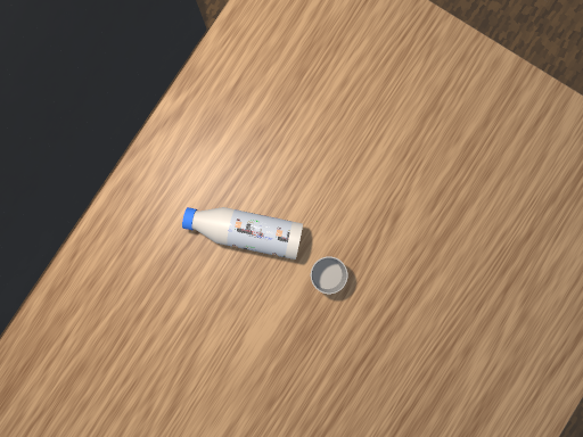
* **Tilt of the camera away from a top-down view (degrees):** 4 deg
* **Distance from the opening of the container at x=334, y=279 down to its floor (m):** 0.036 metres
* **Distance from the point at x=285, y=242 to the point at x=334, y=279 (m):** 0.098 metres
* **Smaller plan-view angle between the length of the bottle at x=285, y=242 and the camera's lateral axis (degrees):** 12 deg
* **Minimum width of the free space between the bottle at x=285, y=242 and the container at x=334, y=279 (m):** 0.025 metres
